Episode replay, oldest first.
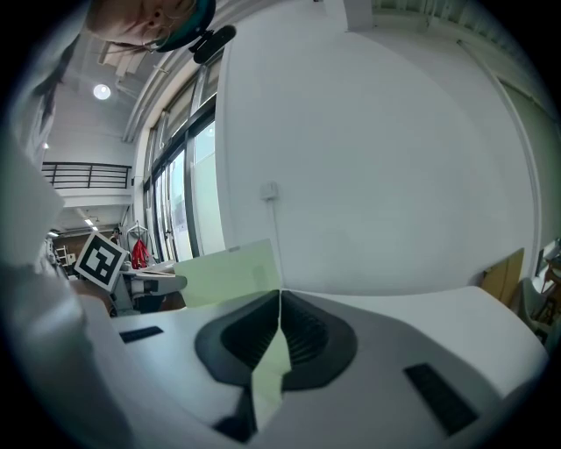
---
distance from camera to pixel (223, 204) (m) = 0.779
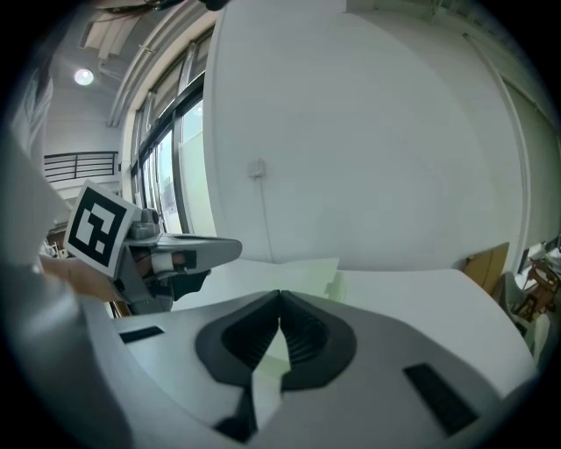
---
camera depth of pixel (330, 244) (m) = 0.577
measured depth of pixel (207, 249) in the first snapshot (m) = 1.441
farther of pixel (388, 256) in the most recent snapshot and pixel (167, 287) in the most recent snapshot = pixel (388, 256) in the most recent snapshot
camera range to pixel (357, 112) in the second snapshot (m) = 0.423
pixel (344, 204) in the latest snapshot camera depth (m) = 0.523
